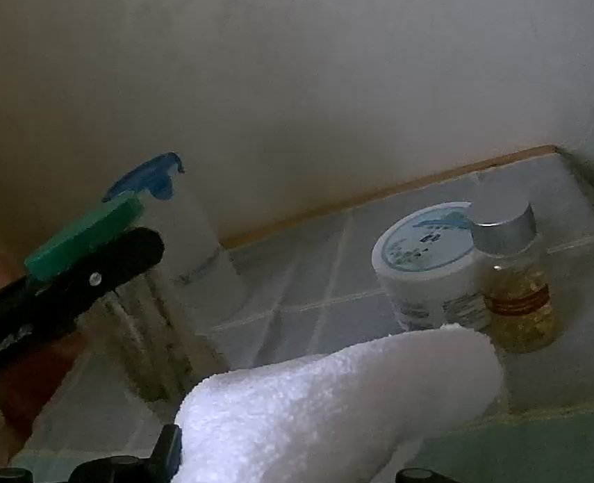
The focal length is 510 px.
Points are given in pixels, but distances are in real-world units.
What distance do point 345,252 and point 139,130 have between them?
0.307 m

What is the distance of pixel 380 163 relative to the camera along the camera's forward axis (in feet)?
1.924

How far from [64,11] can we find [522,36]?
0.520m

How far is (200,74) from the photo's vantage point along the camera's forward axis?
0.571 meters

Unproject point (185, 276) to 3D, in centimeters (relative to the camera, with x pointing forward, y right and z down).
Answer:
(48.2, -10.5, 3.2)

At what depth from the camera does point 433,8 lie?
479 millimetres

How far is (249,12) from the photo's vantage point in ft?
1.708

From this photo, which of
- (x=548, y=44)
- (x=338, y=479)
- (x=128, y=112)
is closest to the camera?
(x=338, y=479)

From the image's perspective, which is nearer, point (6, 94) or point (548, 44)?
point (548, 44)

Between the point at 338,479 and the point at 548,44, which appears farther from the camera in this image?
the point at 548,44

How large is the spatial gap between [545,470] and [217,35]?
0.512 m

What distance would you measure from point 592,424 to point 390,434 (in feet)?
0.739

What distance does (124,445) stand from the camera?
0.399m

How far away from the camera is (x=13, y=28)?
0.567 metres

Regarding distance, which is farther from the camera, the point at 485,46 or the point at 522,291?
the point at 485,46

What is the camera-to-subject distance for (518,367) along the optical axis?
30.5 cm

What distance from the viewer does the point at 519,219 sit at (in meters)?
0.275

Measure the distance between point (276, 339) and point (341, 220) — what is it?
0.188m

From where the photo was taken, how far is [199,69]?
0.568 metres

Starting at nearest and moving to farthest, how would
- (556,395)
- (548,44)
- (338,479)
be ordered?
(338,479) → (556,395) → (548,44)

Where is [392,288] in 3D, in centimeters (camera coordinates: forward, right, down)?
(35.7, 6.7, 3.1)

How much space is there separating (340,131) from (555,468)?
0.427m

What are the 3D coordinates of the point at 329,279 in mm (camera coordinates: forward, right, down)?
(491, 31, 35)
